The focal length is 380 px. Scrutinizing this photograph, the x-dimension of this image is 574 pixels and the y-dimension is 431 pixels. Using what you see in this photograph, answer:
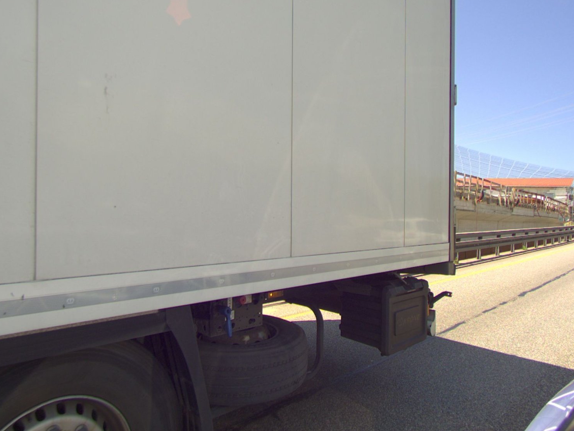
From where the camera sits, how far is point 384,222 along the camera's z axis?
107 inches

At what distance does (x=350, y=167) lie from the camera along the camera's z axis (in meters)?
2.46

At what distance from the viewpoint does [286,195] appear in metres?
1.78

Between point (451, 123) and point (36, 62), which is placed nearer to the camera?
point (36, 62)

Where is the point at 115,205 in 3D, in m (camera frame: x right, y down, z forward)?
(-0.65, -0.03, 1.42)

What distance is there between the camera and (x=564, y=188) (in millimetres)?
75568

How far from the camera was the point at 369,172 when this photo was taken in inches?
102

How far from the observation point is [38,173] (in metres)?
1.20

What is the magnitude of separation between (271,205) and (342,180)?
830mm

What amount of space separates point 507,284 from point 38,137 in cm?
961

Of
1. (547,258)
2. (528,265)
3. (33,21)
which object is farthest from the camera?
(547,258)

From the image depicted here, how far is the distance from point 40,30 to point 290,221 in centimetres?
137

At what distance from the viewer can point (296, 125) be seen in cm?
179

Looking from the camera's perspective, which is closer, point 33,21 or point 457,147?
point 33,21

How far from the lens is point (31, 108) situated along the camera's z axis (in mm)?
1113

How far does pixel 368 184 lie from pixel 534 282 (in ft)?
28.1

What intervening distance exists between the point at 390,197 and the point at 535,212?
4660cm

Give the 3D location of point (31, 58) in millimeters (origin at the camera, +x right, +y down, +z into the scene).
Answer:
(-842, -499, 1196)

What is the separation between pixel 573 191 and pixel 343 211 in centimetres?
9149

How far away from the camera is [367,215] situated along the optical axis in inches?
101

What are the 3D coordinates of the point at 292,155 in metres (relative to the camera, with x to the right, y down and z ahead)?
(0.03, -0.27, 1.80)

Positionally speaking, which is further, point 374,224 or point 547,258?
point 547,258

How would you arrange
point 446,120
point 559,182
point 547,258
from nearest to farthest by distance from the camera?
point 446,120
point 547,258
point 559,182
